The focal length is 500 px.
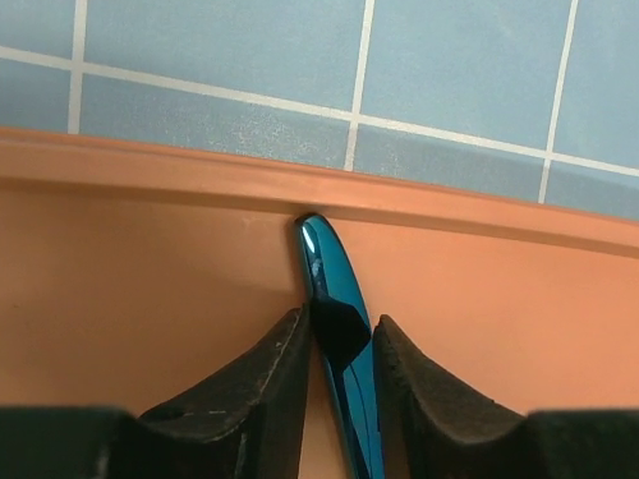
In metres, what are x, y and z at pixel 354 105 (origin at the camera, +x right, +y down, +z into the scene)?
(0.012, -0.043, 0.164)

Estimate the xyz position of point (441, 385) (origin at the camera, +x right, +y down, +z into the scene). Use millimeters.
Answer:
(22, 26, 89)

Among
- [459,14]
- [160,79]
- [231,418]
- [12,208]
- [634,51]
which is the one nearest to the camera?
[231,418]

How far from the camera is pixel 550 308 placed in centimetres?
17.7

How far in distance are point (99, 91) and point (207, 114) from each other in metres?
0.03

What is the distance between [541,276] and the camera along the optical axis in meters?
0.17

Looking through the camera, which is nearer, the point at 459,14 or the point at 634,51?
the point at 459,14

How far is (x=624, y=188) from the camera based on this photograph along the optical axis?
0.20 meters

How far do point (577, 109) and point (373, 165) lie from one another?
0.09 m

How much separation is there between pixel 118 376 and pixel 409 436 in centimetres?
9.6

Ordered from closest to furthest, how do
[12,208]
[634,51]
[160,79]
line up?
[12,208] → [160,79] → [634,51]

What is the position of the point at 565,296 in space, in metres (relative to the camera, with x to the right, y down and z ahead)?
(0.090, 0.021, 0.178)

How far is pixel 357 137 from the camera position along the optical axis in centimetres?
16.6

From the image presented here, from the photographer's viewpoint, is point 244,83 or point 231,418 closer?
point 231,418

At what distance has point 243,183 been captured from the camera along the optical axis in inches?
4.79

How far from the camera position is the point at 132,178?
115mm

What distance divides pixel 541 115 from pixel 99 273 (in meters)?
0.16

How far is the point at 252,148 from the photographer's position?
156mm

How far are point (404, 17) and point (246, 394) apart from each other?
0.13 meters

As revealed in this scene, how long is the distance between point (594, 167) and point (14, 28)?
0.659 feet

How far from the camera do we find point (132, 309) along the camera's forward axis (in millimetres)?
137

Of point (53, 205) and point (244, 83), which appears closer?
point (53, 205)

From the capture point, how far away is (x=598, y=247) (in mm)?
177
